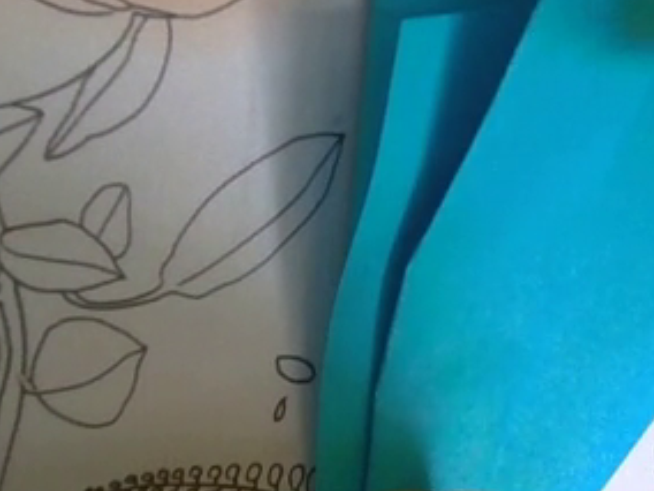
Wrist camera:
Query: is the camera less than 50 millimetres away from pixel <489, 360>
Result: Nope.
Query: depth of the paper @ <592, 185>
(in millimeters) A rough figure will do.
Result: 95
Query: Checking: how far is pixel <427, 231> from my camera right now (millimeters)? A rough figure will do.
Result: 86
